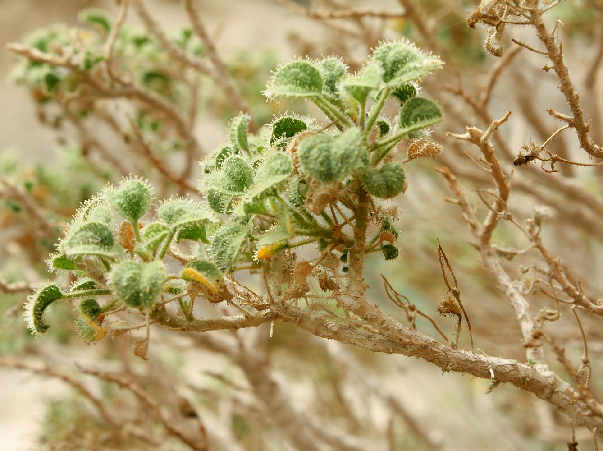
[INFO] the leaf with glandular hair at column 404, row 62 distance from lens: 18 centimetres
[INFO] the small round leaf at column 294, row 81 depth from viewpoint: 18 centimetres
